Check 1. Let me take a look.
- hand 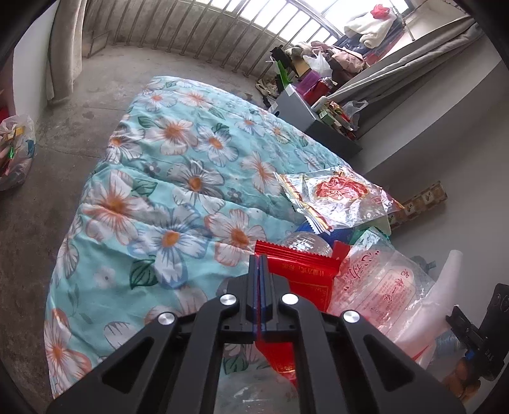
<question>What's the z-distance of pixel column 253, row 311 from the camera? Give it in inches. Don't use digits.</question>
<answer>Three inches.</answer>
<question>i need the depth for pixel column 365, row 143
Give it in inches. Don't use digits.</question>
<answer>Forty-nine inches.</answer>
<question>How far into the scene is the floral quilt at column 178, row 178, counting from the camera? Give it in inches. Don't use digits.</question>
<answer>Seven inches.</answer>
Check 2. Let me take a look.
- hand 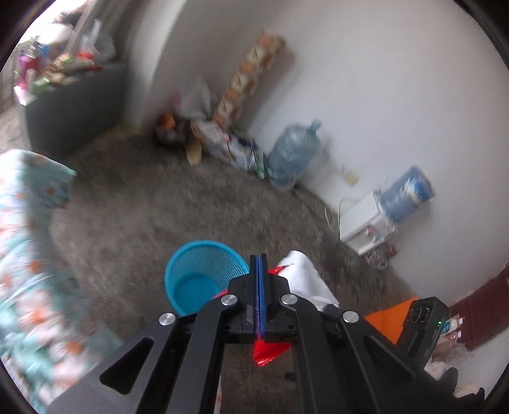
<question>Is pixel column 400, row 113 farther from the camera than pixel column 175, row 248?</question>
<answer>Yes.</answer>
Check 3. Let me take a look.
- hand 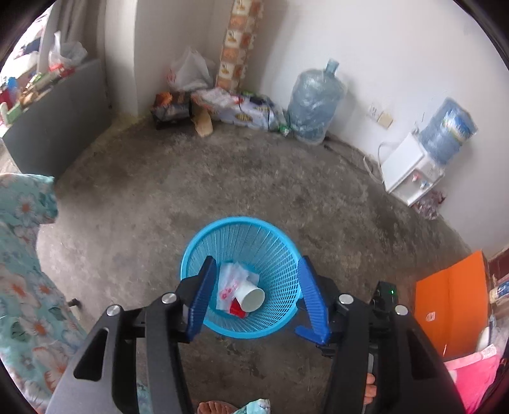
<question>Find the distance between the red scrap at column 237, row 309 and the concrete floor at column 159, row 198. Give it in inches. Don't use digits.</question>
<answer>Eighteen inches.</answer>
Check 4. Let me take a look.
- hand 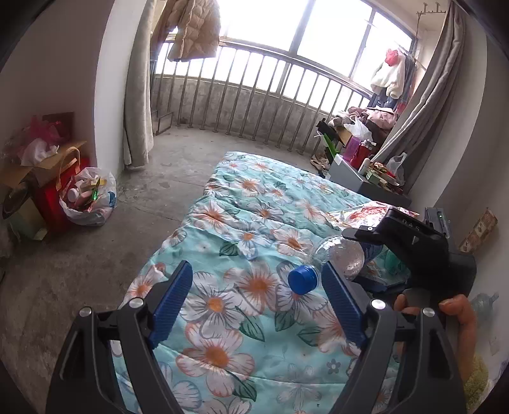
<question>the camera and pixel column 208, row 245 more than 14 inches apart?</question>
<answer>No.</answer>
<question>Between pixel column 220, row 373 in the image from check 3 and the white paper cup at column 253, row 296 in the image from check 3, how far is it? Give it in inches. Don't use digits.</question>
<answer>Eleven inches.</answer>
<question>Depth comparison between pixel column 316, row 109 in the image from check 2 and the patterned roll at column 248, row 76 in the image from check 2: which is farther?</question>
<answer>Pixel column 316, row 109 in the image from check 2.</answer>
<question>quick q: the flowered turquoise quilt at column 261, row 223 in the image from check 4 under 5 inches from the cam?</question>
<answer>No.</answer>
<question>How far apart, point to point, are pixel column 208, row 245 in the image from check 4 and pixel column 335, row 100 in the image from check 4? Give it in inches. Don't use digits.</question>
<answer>Ninety inches.</answer>
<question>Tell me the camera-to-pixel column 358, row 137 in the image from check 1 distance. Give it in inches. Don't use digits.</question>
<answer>Fifty-one inches.</answer>
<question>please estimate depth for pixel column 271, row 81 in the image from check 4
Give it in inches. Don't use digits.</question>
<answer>Sixty-eight inches.</answer>
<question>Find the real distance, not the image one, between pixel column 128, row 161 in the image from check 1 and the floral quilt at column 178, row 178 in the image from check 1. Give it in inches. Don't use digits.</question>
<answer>Two inches.</answer>
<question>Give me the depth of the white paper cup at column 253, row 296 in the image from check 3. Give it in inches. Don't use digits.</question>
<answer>Eighteen inches.</answer>
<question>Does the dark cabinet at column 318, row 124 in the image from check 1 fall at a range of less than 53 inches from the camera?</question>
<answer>Yes.</answer>
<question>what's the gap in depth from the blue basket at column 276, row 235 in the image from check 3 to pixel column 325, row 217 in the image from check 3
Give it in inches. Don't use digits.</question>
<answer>Fourteen inches.</answer>
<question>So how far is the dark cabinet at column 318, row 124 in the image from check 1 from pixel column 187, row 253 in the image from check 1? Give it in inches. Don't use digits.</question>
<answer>Thirty-seven inches.</answer>
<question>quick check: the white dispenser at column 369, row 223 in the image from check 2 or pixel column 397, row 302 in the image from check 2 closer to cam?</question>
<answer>The white dispenser at column 369, row 223 in the image from check 2.</answer>
